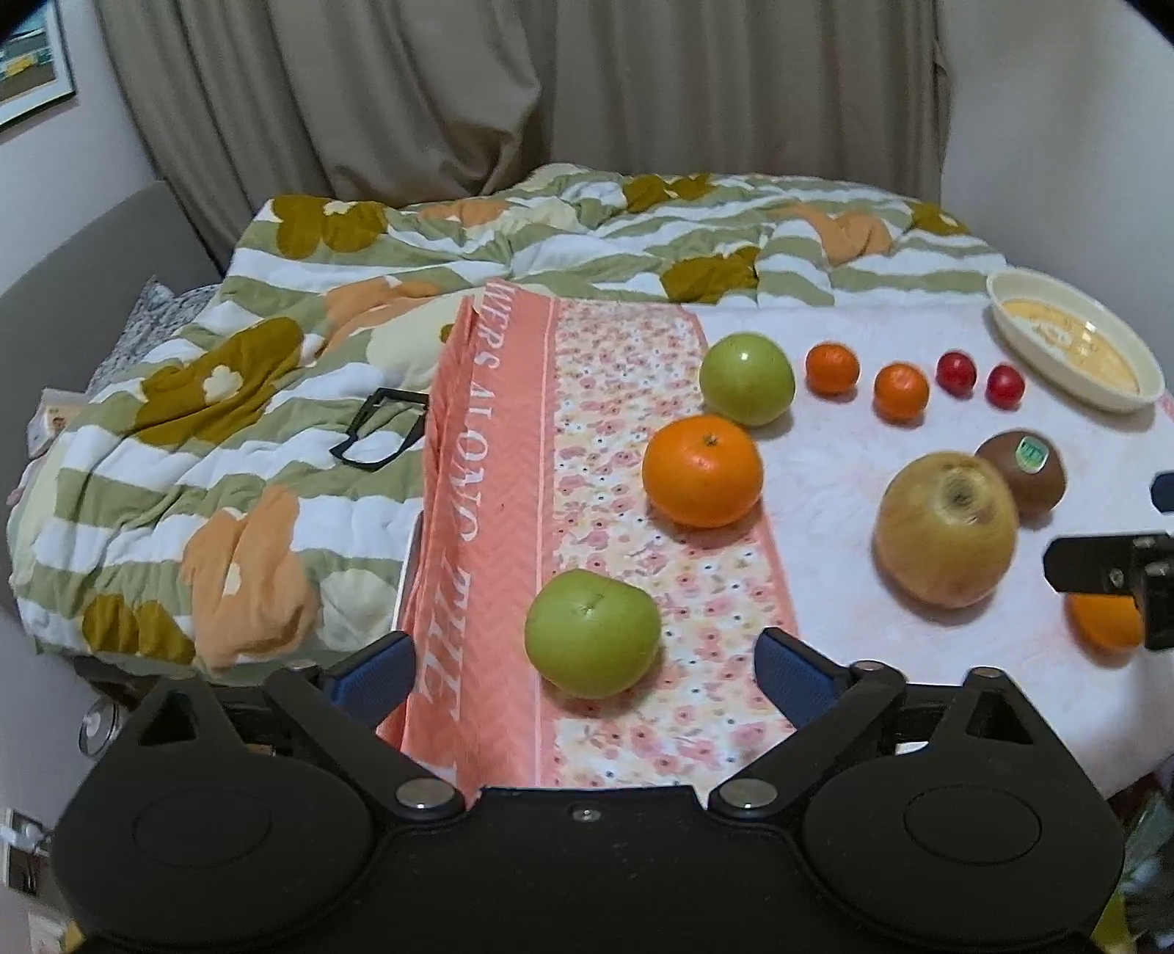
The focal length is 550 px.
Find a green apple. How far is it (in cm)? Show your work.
Location: (593, 630)
Edges: (527, 615), (654, 658)
Size in the image = sqrt((654 - 527)^2 + (658 - 615)^2) = 134 px
Real size ≈ 5.1 cm
Depth = focal length * real size / size in the image = 550 * 5.1 / 134 = 20.9 cm
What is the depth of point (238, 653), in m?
0.525
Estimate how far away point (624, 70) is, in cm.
104.7
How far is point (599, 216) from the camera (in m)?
0.998
